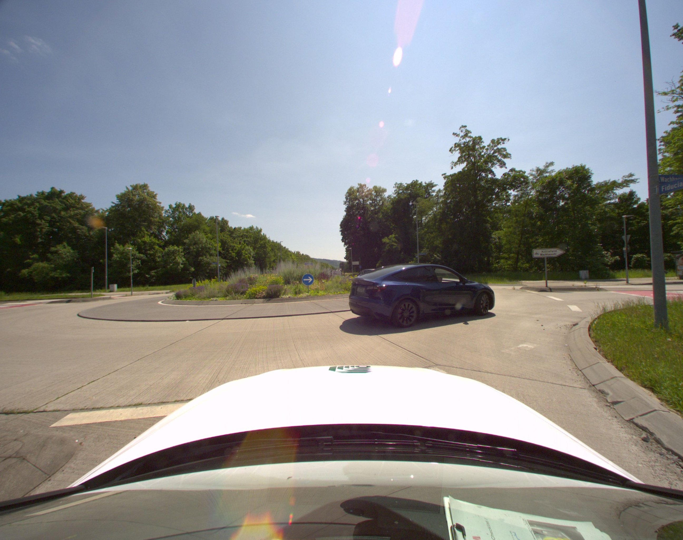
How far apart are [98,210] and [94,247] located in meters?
10.2

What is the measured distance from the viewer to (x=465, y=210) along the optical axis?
38.1 meters

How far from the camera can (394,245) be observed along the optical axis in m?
51.5

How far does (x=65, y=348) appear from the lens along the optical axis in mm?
5512

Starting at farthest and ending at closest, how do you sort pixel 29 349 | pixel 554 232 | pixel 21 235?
pixel 21 235, pixel 554 232, pixel 29 349

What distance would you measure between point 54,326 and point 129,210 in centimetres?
4696

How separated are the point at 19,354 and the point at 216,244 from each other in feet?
183

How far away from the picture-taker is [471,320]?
6978mm

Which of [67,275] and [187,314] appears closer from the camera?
[187,314]

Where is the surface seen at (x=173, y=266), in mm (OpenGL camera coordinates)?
(-27288, 250, -40335)

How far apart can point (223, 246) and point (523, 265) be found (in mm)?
57228

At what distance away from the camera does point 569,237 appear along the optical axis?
33.6 m

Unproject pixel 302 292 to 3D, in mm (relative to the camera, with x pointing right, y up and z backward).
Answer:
(-2145, -1157, -12433)

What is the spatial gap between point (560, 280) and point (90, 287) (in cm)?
6058

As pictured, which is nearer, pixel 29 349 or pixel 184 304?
pixel 29 349

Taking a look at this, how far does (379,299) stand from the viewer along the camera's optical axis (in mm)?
6235

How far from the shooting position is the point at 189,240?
45884mm

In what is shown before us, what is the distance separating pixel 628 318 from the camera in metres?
6.08

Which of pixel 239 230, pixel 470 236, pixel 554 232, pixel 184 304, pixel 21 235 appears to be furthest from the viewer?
pixel 239 230

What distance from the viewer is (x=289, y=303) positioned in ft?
35.8

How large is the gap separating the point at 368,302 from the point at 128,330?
254 inches

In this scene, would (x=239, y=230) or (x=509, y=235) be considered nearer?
(x=509, y=235)

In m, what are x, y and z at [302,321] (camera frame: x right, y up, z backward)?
(-1.26, -1.50, -7.32)
